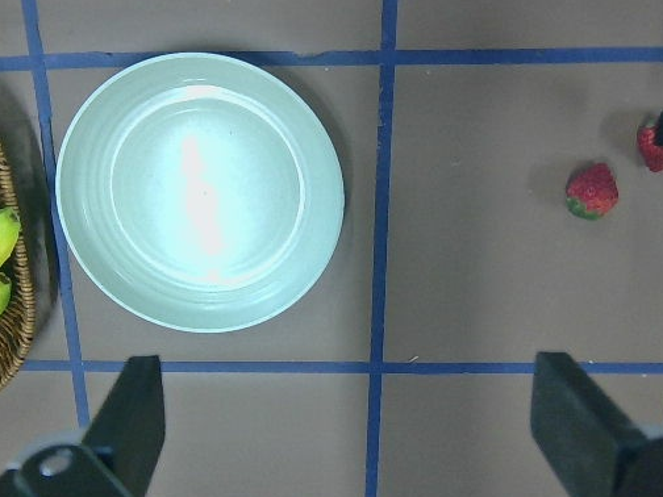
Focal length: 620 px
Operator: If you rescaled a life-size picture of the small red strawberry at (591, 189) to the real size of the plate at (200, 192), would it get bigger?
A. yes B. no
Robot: A
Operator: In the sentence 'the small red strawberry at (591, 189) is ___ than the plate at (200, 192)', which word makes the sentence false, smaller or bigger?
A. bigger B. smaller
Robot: A
